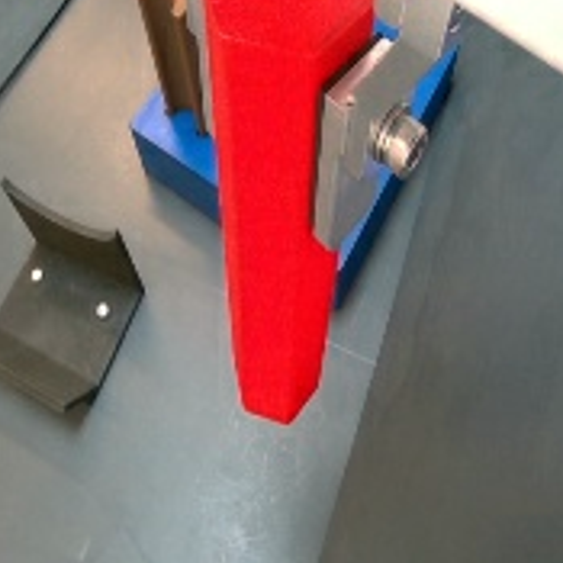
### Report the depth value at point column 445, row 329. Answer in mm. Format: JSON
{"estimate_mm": 361}

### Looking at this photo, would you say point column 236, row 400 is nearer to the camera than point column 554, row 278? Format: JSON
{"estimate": false}

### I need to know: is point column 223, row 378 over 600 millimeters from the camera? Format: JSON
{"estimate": false}

